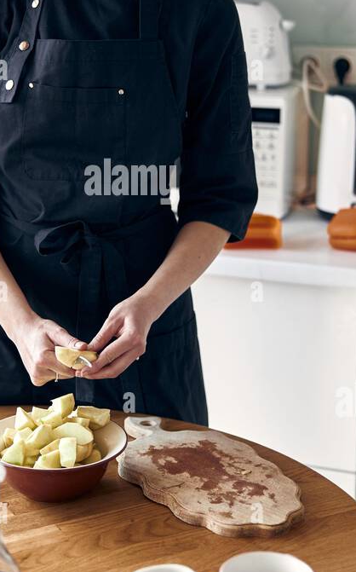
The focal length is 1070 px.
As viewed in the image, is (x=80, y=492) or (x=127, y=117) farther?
(x=127, y=117)

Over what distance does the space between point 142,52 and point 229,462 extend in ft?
1.91

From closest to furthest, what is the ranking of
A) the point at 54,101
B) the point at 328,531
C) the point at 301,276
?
1. the point at 328,531
2. the point at 54,101
3. the point at 301,276

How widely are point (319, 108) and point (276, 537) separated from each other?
5.51 feet

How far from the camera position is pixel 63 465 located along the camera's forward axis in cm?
110

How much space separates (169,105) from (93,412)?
488 millimetres

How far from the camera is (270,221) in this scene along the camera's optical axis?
2227mm

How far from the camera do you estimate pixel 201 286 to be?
2223mm

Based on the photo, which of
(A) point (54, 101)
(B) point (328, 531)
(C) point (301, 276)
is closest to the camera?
(B) point (328, 531)

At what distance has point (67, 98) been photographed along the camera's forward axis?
145 centimetres

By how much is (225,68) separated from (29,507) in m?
0.69

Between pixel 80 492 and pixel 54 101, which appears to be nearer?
pixel 80 492

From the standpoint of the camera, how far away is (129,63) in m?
1.45

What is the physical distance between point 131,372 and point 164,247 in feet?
0.63

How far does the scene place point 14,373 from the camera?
151 cm

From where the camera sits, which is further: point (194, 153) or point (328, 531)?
point (194, 153)

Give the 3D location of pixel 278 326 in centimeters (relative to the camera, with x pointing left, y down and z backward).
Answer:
(-20, 8, -219)

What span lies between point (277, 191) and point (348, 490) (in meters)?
0.65

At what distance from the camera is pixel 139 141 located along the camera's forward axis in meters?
1.47

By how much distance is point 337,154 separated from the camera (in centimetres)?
235

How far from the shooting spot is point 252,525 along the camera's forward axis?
108cm

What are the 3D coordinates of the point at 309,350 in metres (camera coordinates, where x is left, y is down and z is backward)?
(-0.26, 0.13, -2.18)

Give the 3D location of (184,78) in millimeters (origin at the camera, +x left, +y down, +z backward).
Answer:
(-9, -290, -1489)
